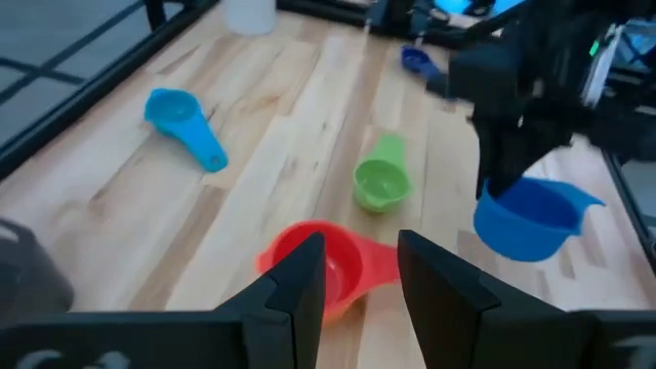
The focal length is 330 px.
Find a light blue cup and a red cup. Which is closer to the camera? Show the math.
Light blue cup: at (174, 112), depth ≈ 42.4 cm
Red cup: at (361, 259), depth ≈ 29.0 cm
Compare the depths: 29.0 < 42.4
Closer to the camera: red cup
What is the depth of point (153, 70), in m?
0.516
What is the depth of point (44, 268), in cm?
24.2
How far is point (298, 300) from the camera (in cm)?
6.2
